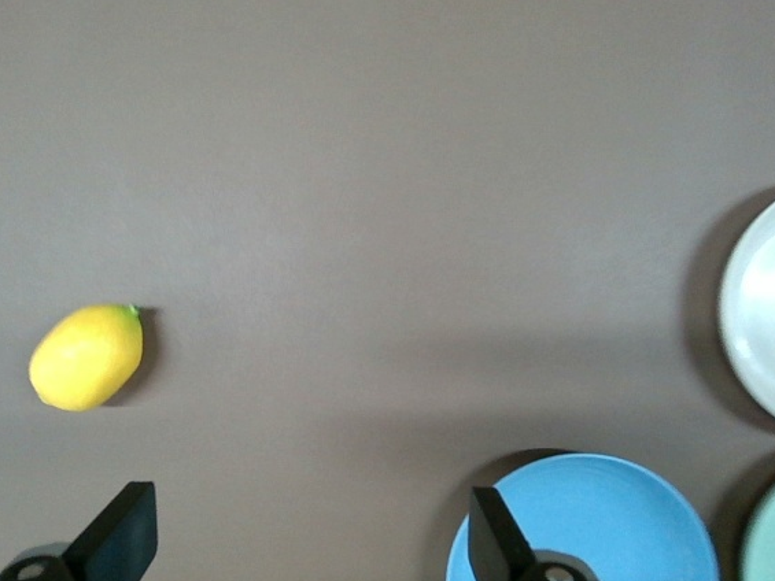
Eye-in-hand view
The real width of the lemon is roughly 71mm.
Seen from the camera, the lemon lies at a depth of 361mm.
